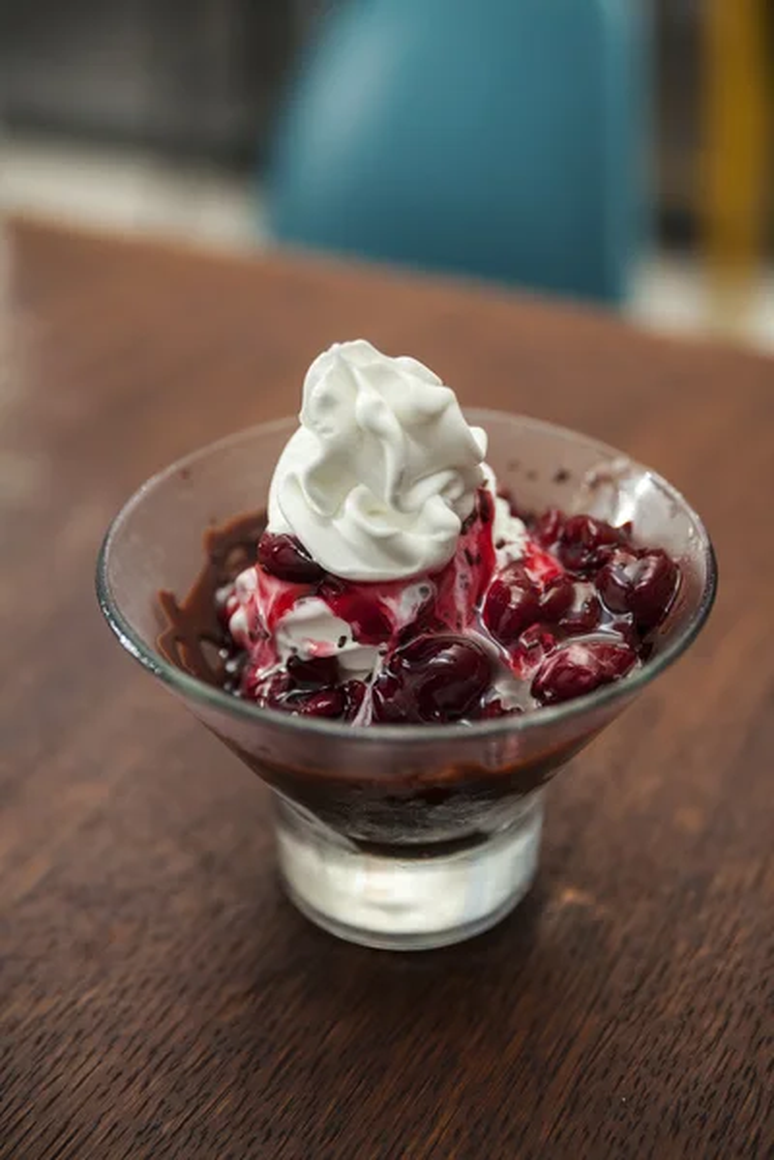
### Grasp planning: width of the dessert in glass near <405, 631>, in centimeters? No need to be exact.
9cm

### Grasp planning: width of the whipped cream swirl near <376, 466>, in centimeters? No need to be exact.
4cm

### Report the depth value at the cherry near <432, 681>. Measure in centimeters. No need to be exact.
36cm

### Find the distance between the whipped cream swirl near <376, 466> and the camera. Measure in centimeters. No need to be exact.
38cm

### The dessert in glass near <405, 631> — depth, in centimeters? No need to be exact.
38cm

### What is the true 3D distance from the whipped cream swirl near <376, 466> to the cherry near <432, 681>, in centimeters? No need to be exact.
4cm

